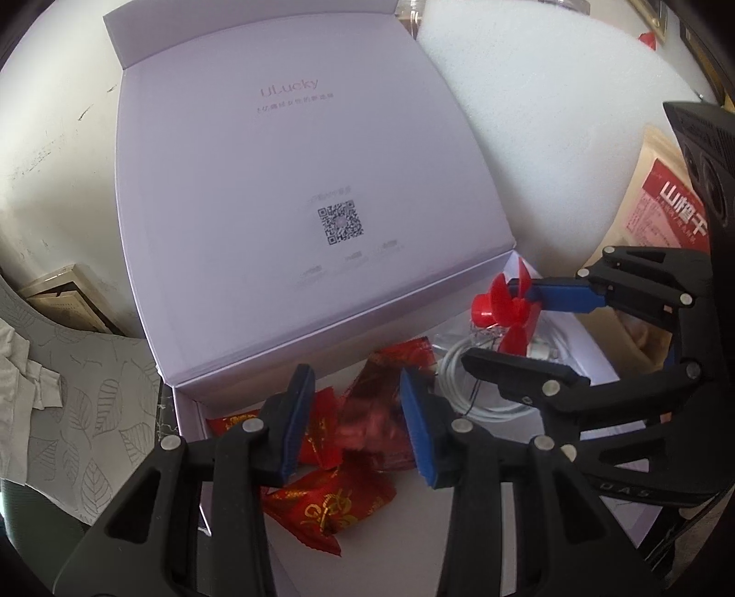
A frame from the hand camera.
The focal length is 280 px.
Is the open lavender box at (417, 528) on the right-hand or left-hand side of the box lid in this picture?
Answer:
right
To reach the QR code in this image, which way should the blurred dark-red candy packet go vertically?
Answer:
up
Compared with the QR code, is the open lavender box at (417, 528) down or up in the picture?
Answer:
down
Would you say the QR code is narrower than 0.03 m?
Answer:
yes
To get to the box lid, does the blurred dark-red candy packet need to travel up or down in the frame?
Answer:
up
